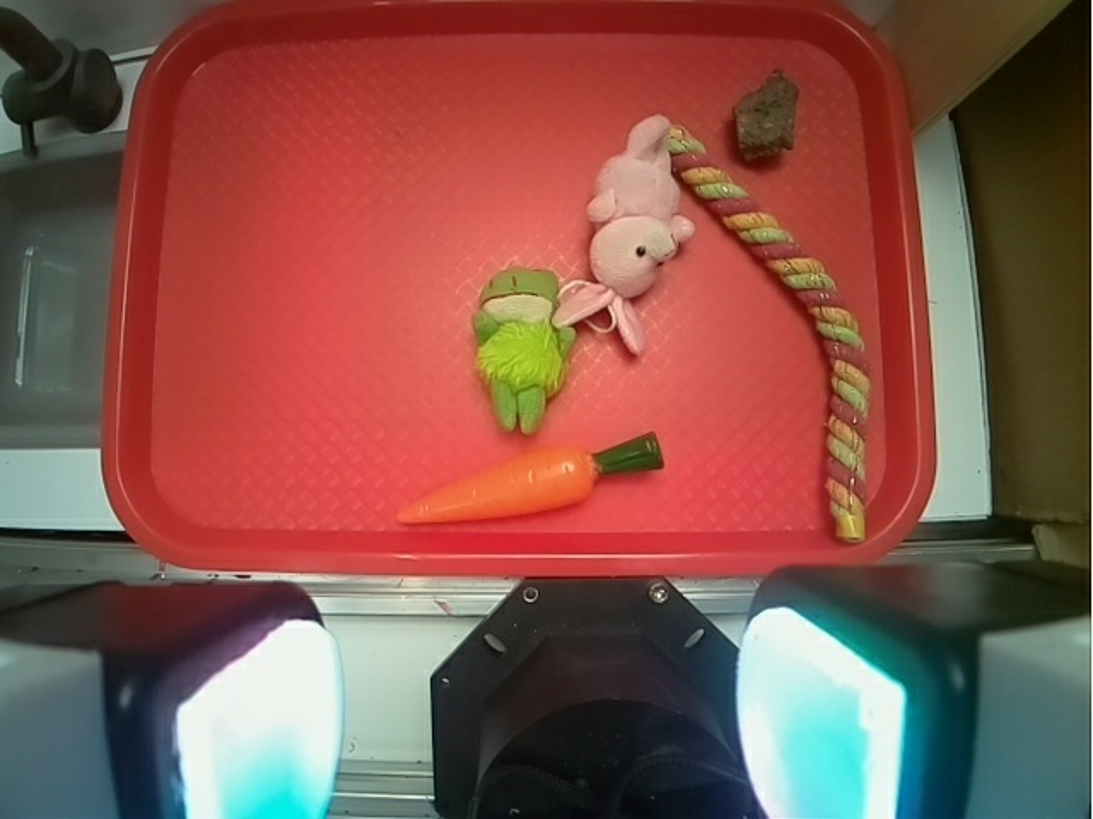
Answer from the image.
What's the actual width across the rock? 32 millimetres
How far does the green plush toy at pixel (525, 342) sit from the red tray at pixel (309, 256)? 126 millimetres
